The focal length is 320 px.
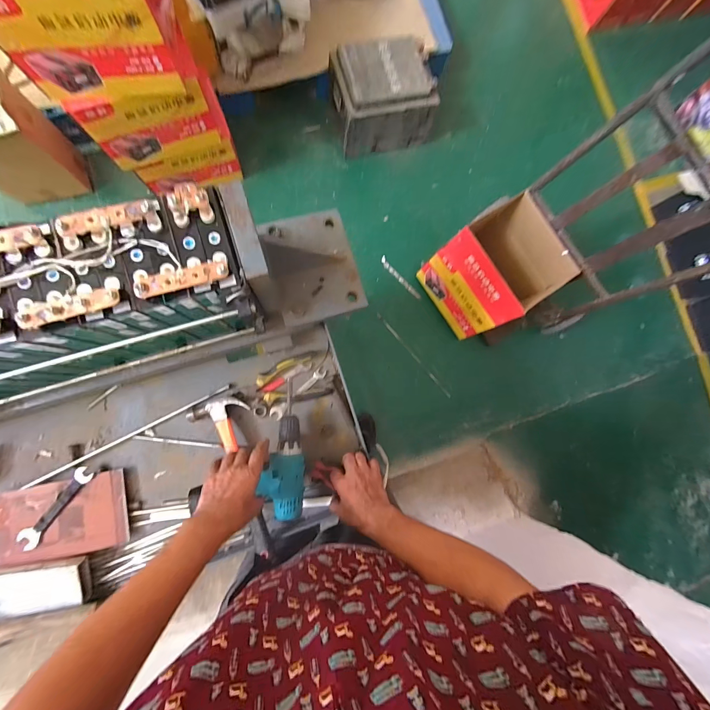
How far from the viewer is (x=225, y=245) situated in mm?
402

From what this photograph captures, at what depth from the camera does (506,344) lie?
1.447 meters

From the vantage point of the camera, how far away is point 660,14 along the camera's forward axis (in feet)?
5.058

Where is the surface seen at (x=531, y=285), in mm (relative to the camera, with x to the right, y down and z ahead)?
(702, -275, 1269)

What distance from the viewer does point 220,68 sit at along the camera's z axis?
4.062 feet

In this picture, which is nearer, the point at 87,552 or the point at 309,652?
the point at 309,652

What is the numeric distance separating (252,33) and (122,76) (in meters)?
0.647

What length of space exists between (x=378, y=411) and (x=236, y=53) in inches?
59.85

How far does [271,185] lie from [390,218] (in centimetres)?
54.9

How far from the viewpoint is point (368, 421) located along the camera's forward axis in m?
1.281

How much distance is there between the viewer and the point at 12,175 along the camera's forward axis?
1.179m

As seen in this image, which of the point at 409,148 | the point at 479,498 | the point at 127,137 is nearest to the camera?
the point at 127,137

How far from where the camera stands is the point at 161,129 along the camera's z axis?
1.022 metres

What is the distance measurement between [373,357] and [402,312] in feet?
0.801

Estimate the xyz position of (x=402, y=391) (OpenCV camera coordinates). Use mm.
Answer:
(212, 164, 1427)

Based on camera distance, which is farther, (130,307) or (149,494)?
(149,494)

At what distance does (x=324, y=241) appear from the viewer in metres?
0.607

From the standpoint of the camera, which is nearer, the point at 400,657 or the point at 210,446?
the point at 400,657

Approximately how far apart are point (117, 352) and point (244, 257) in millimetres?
307

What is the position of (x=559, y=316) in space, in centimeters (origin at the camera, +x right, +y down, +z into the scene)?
(83.9, -16.0, 131.5)

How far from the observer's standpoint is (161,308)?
0.397 m

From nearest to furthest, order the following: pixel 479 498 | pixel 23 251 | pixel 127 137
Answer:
1. pixel 23 251
2. pixel 127 137
3. pixel 479 498

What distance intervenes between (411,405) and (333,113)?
4.410 ft
